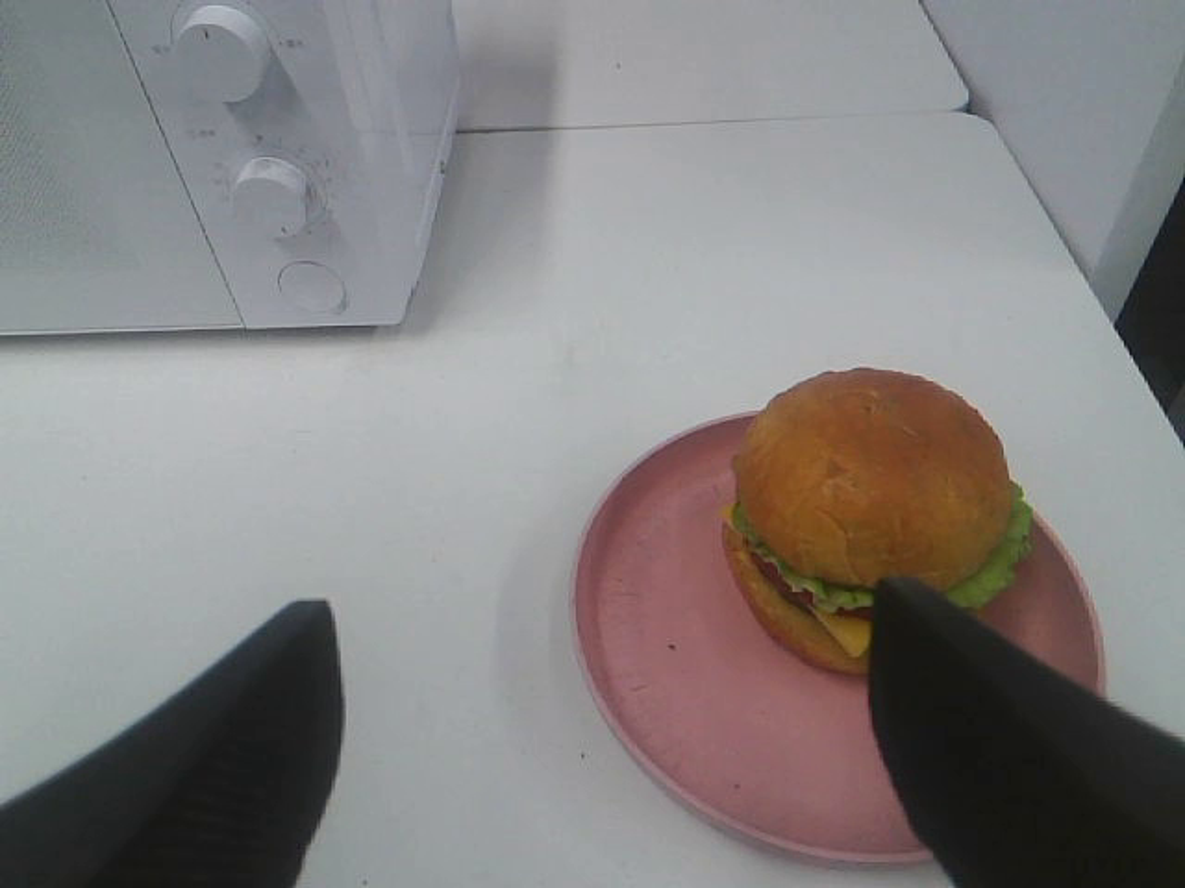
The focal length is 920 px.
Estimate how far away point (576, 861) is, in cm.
34.3
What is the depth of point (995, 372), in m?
0.518
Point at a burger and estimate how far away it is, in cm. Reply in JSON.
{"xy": [871, 472], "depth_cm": 33.4}
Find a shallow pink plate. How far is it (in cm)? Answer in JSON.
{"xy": [754, 735], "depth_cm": 37.3}
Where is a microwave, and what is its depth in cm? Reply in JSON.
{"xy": [219, 165], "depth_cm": 45.0}
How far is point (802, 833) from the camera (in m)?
0.346
